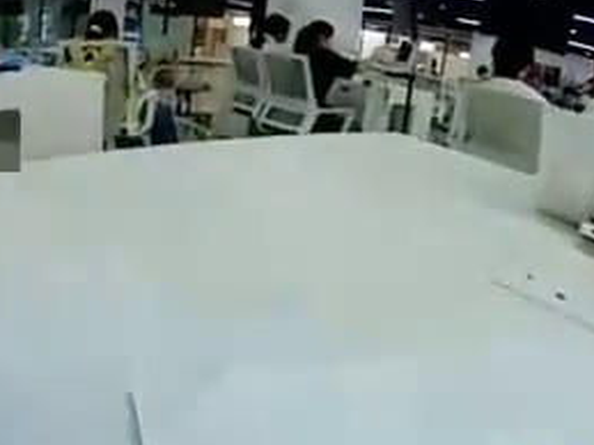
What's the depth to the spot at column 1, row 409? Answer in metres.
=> 0.153 m
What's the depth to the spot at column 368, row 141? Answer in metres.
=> 0.882 m
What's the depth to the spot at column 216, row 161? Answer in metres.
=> 0.577 m
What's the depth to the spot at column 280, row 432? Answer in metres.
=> 0.177 m
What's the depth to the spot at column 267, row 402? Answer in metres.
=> 0.193 m
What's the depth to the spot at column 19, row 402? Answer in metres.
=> 0.161 m
